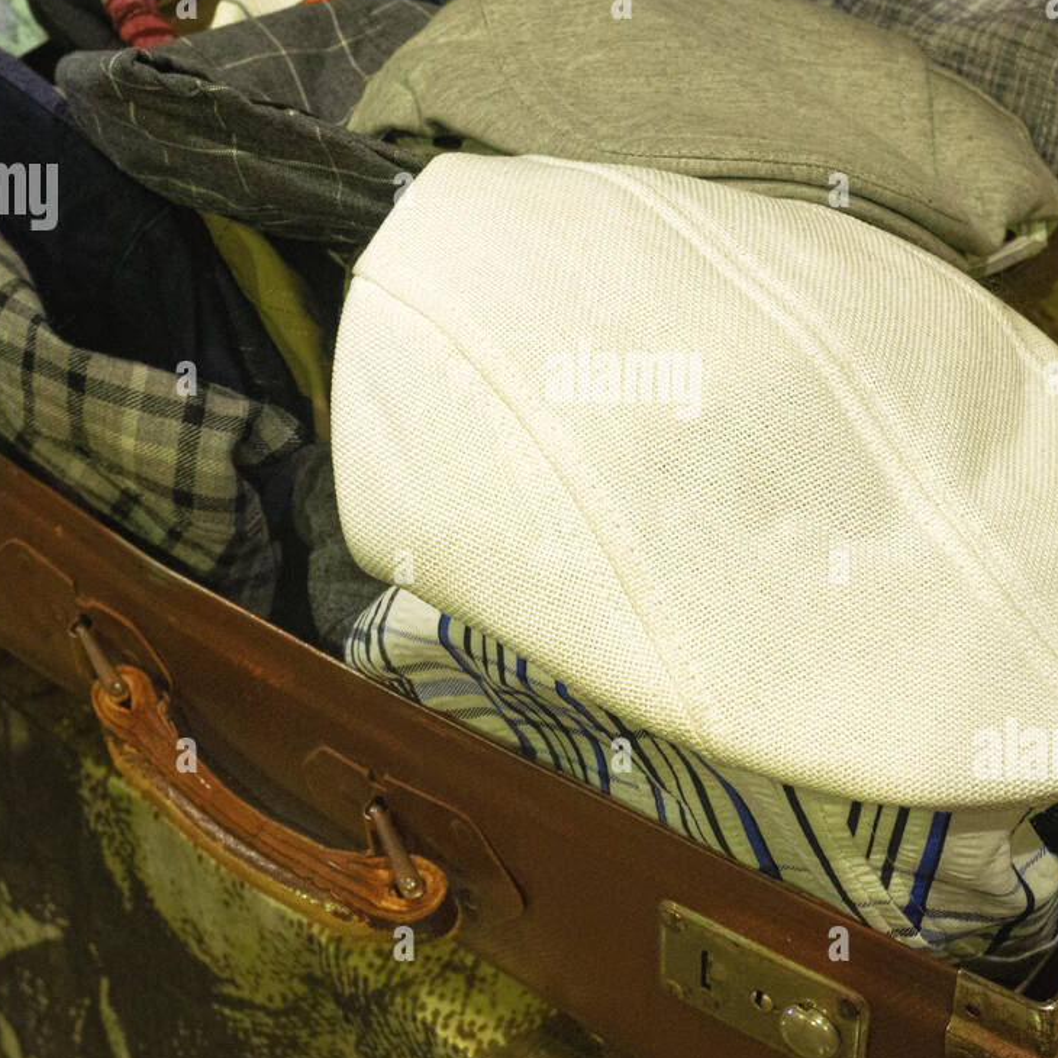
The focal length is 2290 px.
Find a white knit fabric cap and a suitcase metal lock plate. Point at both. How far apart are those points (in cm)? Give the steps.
White knit fabric cap: at (761, 484), depth ≈ 61.5 cm
Suitcase metal lock plate: at (760, 992), depth ≈ 67.7 cm
Gap in the image plane ≈ 15.1 cm
Depth gap = 67.7 - 61.5 = 6.2 cm
Straight-line distance = sqrt(gap in the image plane^2 + depth gap^2) = sqrt(15.1^2 + 6.2^2) = 16.3 cm
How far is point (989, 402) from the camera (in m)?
0.659
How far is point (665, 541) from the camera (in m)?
0.609
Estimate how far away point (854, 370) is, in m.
0.638
